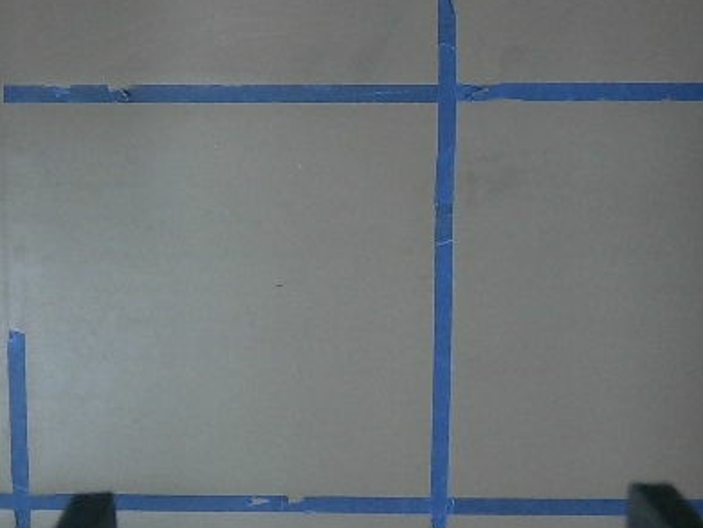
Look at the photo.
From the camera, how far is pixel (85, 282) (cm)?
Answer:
It's about 47.9 cm away.
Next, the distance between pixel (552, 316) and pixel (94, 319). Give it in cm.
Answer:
It comes to 26.4 cm.
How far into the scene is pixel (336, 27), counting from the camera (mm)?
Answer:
Pixel (336, 27) sits about 460 mm away.
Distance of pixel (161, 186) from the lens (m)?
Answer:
It's about 0.471 m away.
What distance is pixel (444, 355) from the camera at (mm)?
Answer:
Roughly 492 mm.
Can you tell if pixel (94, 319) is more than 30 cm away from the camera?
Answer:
yes
